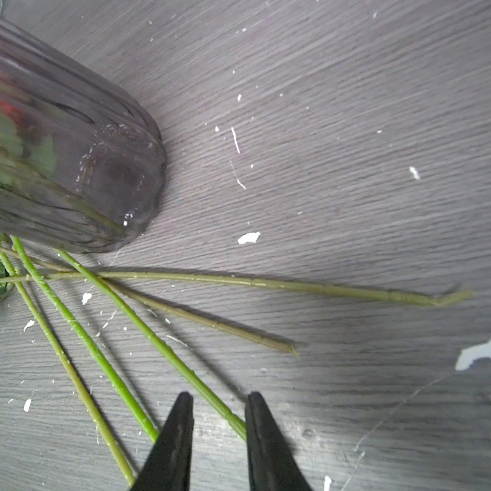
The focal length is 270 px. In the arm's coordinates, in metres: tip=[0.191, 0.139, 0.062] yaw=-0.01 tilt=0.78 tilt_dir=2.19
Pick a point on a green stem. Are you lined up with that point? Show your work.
Green stem: at (10, 268)
Going straight down, the gripper lands at: (272, 366)
Gap right in the image ≈ -0.235 m
Gap up in the image ≈ 0.056 m
Image right, in the arm's axes = (cos(yaw), sin(yaw)) = (cos(-0.01), sin(-0.01)) = (1.000, -0.010)
Image up, in the arm's axes = (-sin(yaw), cos(yaw)) = (0.010, 1.000)
Move = gap right × image right + gap up × image up = -0.235 × (1.000, -0.010) + 0.056 × (0.010, 1.000) = (-0.234, 0.058) m
New position = tip + move = (0.191, 0.139) + (-0.234, 0.058) = (-0.043, 0.197) m
Length of the move = √((-0.234)² + 0.058²) = 0.241 m
Lined up (within 0.02 m)? 0.241 ≥ 0.02, so no
